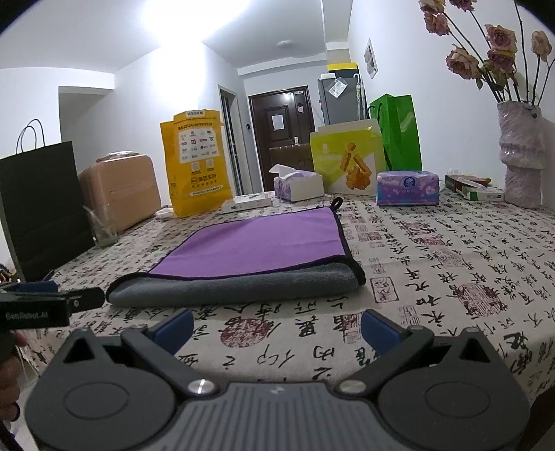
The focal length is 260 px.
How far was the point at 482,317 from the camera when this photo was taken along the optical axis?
15.7cm

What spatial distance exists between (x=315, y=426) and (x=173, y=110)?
3.423 m

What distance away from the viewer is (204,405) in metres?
0.047

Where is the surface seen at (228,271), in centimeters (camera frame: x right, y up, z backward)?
(-6.3, -2.7, -31.9)

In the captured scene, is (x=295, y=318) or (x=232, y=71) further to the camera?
(x=232, y=71)

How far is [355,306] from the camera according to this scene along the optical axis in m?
0.215

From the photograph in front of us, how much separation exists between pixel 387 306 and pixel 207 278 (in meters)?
0.196

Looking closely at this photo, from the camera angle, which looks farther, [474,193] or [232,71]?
[232,71]

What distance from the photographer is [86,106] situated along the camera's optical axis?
2.740 m

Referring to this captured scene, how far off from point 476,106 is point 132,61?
393.4 centimetres

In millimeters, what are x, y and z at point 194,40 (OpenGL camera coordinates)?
(-1113, 2776, -2421)

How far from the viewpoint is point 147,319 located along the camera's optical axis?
0.795 ft

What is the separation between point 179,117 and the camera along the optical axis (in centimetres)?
62.5

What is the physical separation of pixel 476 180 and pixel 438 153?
0.669 meters

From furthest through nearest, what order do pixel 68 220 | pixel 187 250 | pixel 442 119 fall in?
pixel 442 119 → pixel 68 220 → pixel 187 250

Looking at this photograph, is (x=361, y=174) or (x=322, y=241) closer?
(x=322, y=241)

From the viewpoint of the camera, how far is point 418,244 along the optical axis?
31.0 centimetres

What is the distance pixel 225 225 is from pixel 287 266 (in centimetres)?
26.5

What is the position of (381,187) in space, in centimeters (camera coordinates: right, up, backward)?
(21.0, 12.9, -48.8)

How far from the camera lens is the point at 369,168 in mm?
589

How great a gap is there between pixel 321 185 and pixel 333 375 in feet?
1.948

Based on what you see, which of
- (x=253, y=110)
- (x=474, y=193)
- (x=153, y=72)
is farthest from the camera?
(x=253, y=110)

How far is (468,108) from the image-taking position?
2.144 feet
